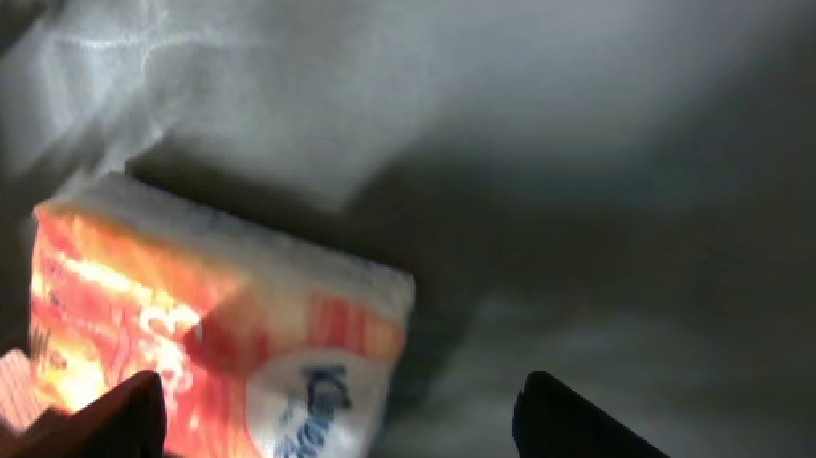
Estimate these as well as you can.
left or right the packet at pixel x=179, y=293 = left
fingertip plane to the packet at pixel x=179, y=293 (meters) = 0.010
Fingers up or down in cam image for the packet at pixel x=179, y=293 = up
